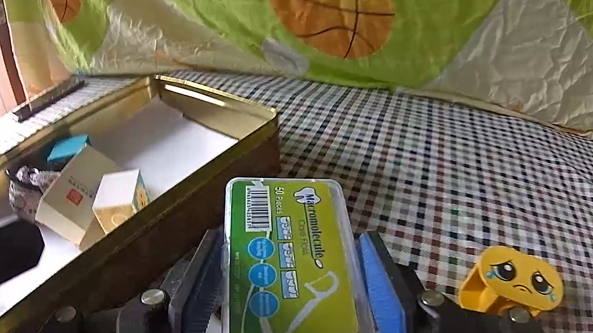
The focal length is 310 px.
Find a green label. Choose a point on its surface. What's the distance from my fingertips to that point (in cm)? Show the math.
Where the fingertips would meet: at (293, 242), depth ≈ 12.9 cm
Green label: at (288, 270), depth ≈ 10.3 cm
Ahead = object depth − fingertip depth = 10.3 − 12.9 = -2.6 cm
Right of the fingertips ≈ -0.2 cm
Down from the fingertips ≈ 0.3 cm
Straight-line distance = √(ahead² + right² + down²) = √((-2.6)² + (-0.2)² + 0.3²) = 2.6 cm
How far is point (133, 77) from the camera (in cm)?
48.2
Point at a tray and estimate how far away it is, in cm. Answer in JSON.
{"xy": [190, 136], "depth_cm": 29.9}
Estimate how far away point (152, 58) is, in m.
0.467
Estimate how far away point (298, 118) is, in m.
0.337
